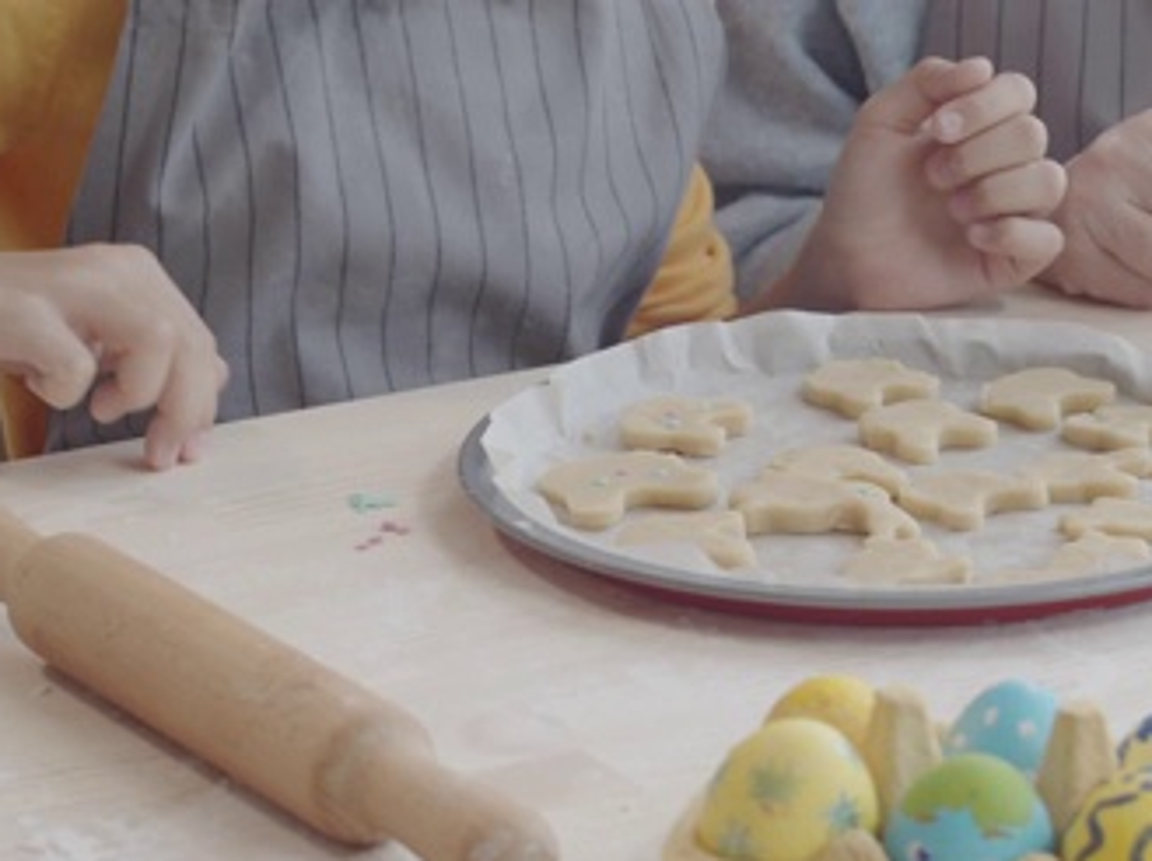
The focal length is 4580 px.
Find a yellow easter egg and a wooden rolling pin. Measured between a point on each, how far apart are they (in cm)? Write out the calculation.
Yellow easter egg: pixel (786, 796), depth ~ 116.6 cm
Wooden rolling pin: pixel (239, 701), depth ~ 128.1 cm
Gap in the image plane ~ 15.3 cm
Depth gap = 128.1 - 116.6 = 11.5 cm
Straight-line distance = sqrt(gap in the image plane**2 + depth gap**2) = sqrt(15.3**2 + 11.5**2) = 19.1 cm
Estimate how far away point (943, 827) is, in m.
1.16
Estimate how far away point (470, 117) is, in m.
1.83
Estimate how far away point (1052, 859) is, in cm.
114.8
